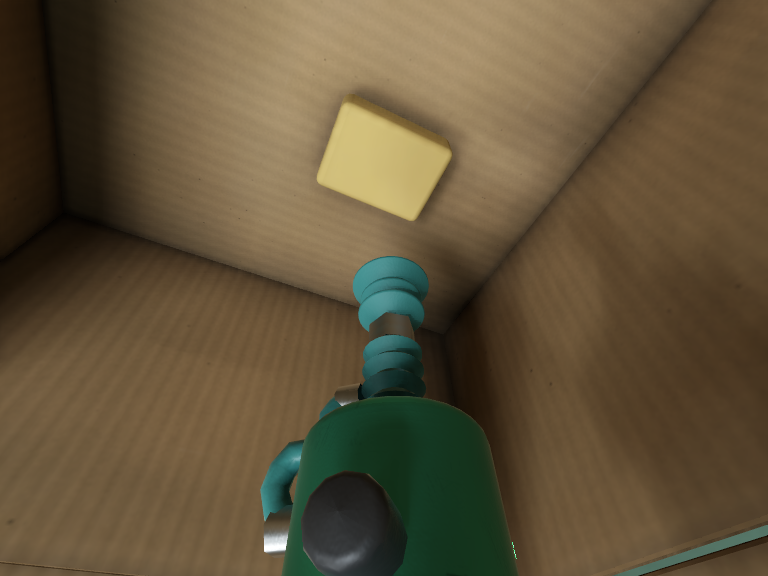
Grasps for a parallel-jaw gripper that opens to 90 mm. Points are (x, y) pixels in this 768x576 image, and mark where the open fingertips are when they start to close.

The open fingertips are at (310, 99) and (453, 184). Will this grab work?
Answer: Yes

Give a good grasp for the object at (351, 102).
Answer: [[360, 206], [411, 93]]

